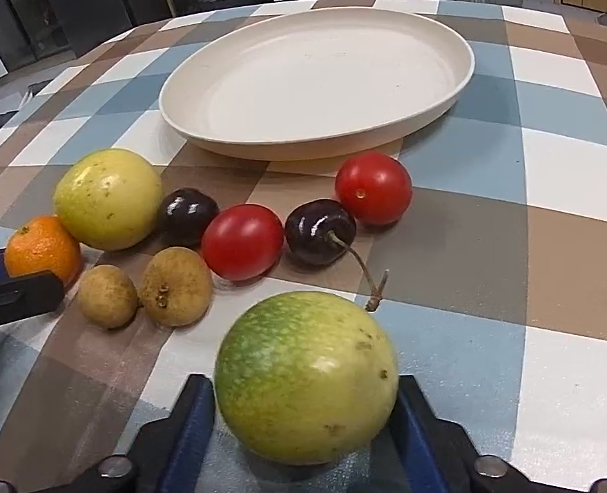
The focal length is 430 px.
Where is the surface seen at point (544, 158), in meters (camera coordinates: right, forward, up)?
(0.148, 0.228, 0.057)

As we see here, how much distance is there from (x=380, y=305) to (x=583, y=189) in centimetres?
14.4

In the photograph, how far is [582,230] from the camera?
188 mm

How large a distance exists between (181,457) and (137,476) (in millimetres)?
13

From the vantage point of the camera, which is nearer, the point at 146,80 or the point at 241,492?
the point at 241,492

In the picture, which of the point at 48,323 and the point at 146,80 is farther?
the point at 146,80

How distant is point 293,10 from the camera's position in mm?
469

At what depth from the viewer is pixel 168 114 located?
0.275 m

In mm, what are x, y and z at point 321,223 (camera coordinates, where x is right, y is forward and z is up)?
(8, 188, 10)

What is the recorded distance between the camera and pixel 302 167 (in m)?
0.253

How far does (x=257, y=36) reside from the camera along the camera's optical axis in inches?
14.43

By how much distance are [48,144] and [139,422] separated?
13.20 inches

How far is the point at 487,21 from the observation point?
380mm

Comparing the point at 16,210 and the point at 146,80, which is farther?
the point at 146,80

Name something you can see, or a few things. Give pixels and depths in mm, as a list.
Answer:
- green passion fruit [306,378]: 101 mm

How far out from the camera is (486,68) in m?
0.308

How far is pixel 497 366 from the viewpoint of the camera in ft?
0.502

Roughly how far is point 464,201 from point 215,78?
235mm
